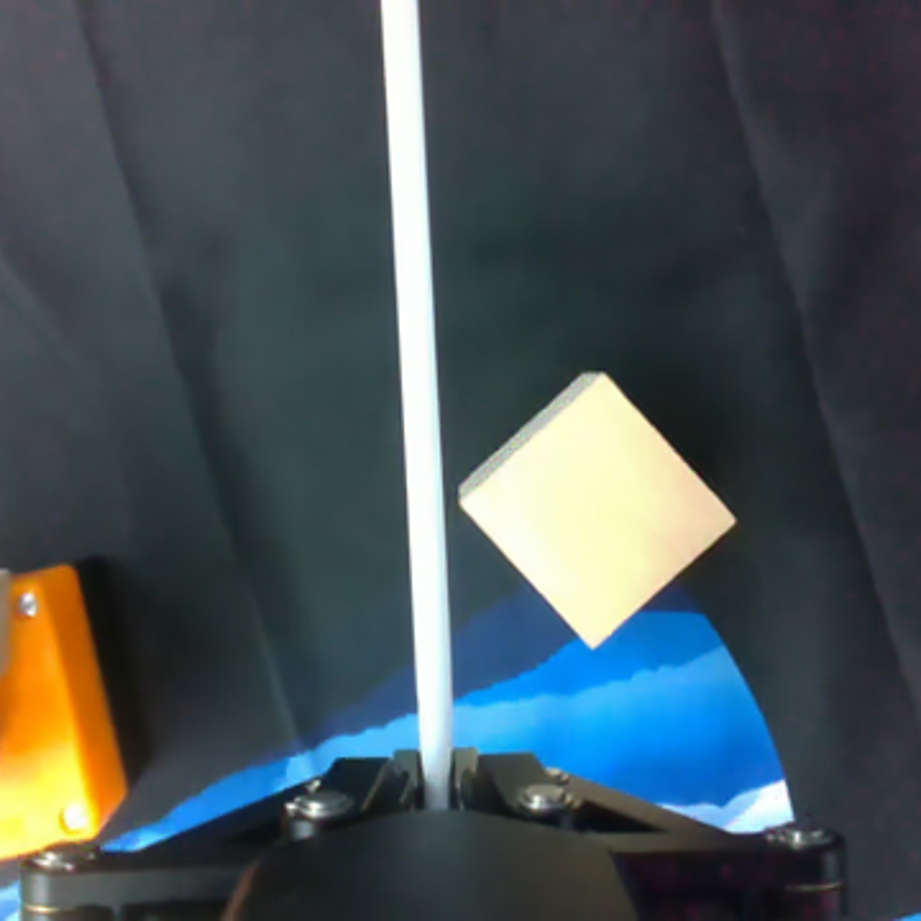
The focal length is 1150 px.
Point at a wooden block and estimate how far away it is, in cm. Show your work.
Position in the image: (597, 512)
Edge pixels: (522, 429), (663, 584)
Size in the image = sqrt((663 - 522)^2 + (584 - 429)^2) = 210 px
Actual size ≈ 6.3 cm
Depth = focal length * actual size / size in the image = 1150 * 6.3 / 210 = 34.5 cm
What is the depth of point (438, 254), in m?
0.397
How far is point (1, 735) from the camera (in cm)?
33.8
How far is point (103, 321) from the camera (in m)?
0.396
